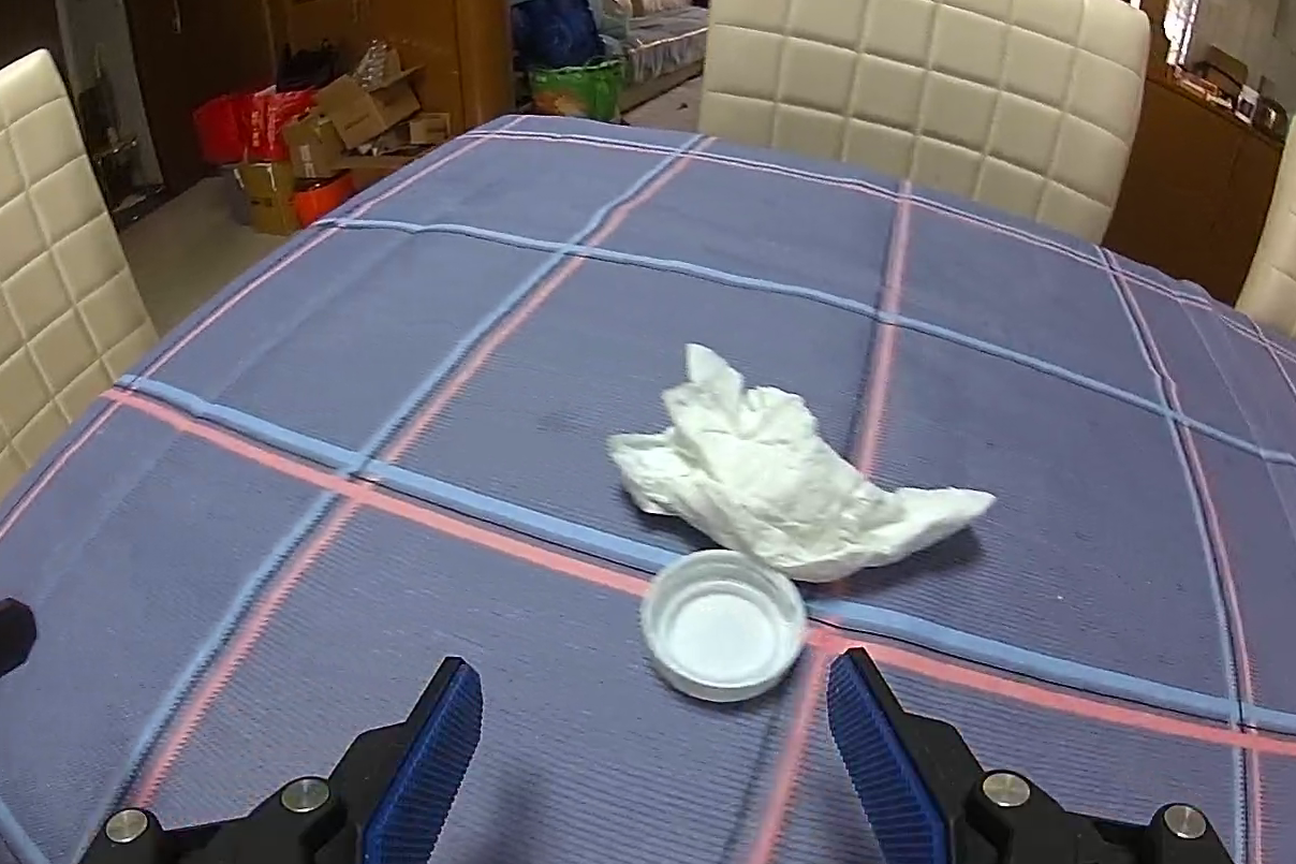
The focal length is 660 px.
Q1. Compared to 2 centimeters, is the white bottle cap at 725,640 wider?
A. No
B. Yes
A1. B

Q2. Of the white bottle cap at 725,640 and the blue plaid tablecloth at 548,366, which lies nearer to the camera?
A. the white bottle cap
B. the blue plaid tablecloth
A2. A

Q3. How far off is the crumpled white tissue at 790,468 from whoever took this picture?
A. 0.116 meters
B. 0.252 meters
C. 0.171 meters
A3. C

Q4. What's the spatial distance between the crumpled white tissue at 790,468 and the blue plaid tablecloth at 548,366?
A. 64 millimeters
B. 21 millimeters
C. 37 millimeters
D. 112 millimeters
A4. D

